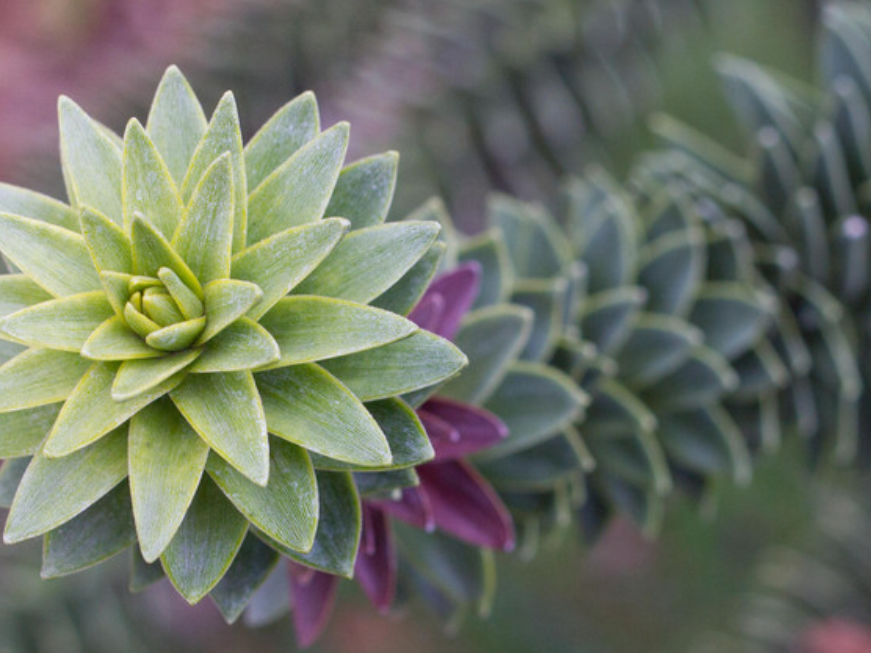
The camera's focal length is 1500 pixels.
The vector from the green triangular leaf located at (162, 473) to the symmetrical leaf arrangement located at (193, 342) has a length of 0.021 metres.
